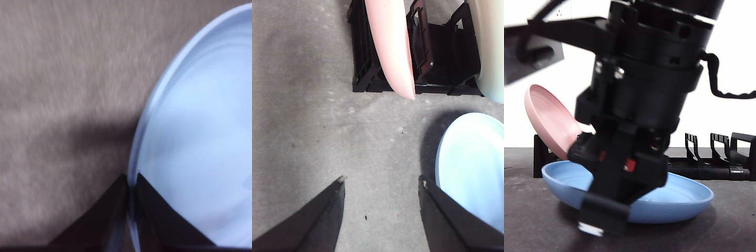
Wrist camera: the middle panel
end effector centering move for the rack at (441, 57):
right 9.3 cm; up 4.0 cm
the cream plate at (496, 47) left or right of hand:
right
fingertips → the blue plate at (485, 173):
30.5 cm
